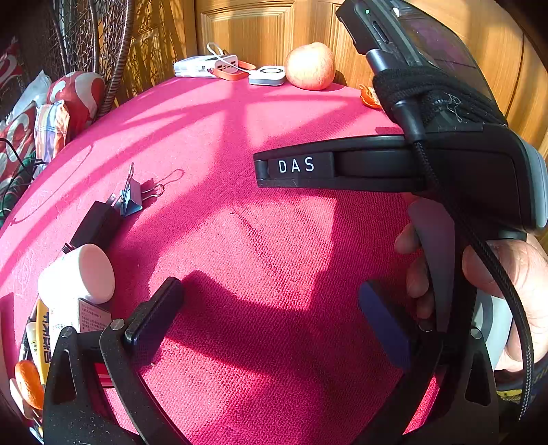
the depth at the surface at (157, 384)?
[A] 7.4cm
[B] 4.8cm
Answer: [A]
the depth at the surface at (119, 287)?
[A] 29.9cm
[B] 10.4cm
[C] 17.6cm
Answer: [B]
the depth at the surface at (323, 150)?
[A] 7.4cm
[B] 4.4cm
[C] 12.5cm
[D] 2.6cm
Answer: [A]
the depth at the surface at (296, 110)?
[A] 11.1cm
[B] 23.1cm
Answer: [B]
